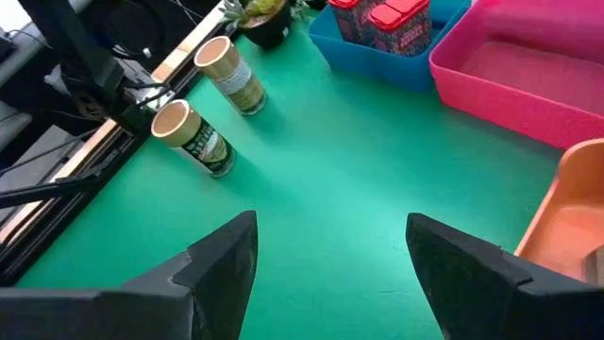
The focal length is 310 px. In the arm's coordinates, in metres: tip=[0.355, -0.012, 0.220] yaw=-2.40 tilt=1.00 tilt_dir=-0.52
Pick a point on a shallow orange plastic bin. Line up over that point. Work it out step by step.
Shallow orange plastic bin: pixel (562, 237)
Spot straight below the gripper: (419, 313)
Gap right in the picture ~ 0.129 m
Gap up in the picture ~ 0.052 m
Picture right, in the arm's axes = (cos(yaw), sin(yaw)) = (cos(-2.40), sin(-2.40)) = (-0.737, -0.675)
Picture up, in the arm's axes = (-sin(yaw), cos(yaw)) = (0.675, -0.737)
Move = gap right * picture right + gap up * picture up = 0.129 * (-0.737, -0.675) + 0.052 * (0.675, -0.737) = (-0.060, -0.125) m
Goal = tip + move = (0.355, -0.012) + (-0.060, -0.125) = (0.295, -0.137) m
Distance to move = sqrt((-0.060)**2 + (-0.125)**2) = 0.139 m
Lined up before moving (within 0.02 m)? 0.139 >= 0.02, so no
